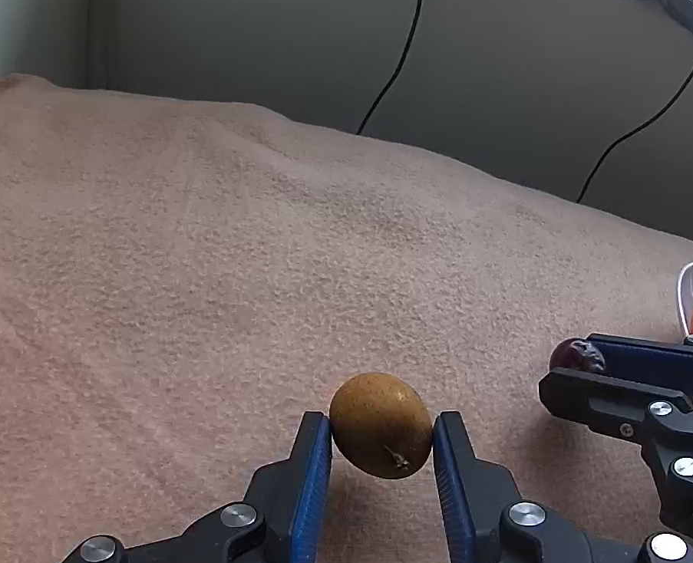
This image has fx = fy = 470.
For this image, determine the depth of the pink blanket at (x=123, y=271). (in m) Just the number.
0.159
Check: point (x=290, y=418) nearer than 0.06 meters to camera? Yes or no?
No
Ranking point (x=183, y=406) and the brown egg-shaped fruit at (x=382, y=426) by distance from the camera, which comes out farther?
point (x=183, y=406)
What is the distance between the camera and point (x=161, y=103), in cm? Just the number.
23.5
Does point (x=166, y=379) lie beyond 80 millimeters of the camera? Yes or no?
Yes
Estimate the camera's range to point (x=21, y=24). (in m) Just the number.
0.224
